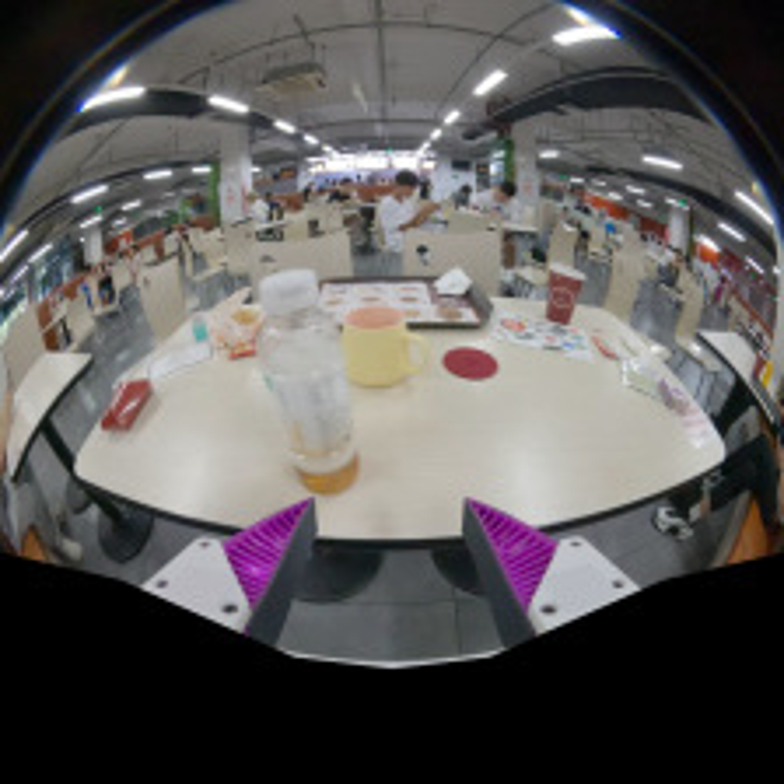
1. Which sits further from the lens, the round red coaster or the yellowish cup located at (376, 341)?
The round red coaster
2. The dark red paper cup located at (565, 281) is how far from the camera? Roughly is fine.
Roughly 0.55 meters
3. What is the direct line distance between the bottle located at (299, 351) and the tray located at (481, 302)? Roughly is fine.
Roughly 0.52 meters
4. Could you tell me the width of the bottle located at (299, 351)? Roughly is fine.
Roughly 0.05 meters
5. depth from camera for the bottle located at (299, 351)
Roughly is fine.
Roughly 0.20 meters
